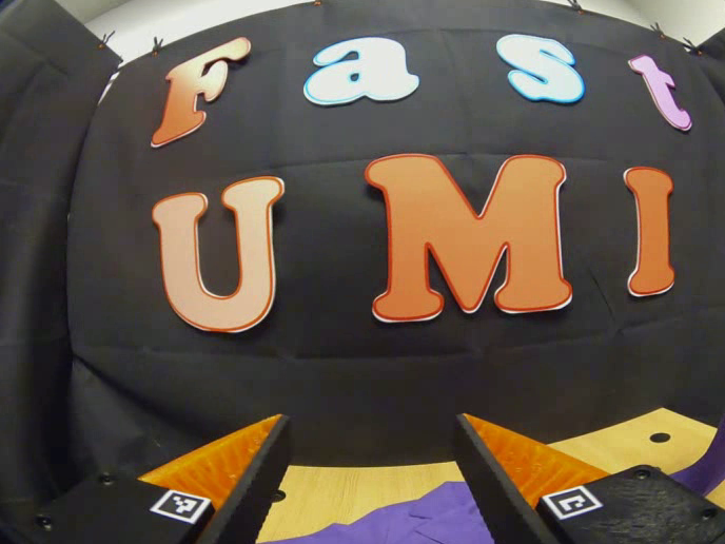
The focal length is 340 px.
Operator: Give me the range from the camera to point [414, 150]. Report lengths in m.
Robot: About 0.599 meters.
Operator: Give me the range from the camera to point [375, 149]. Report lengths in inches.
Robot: About 24.0 inches.
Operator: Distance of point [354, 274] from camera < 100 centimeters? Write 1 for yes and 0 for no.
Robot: 1
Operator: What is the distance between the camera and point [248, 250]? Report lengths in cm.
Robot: About 64.1 centimeters.
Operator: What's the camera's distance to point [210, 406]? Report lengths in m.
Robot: About 0.684 meters.
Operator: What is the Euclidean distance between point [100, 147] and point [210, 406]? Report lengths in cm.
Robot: About 92.8 centimeters.
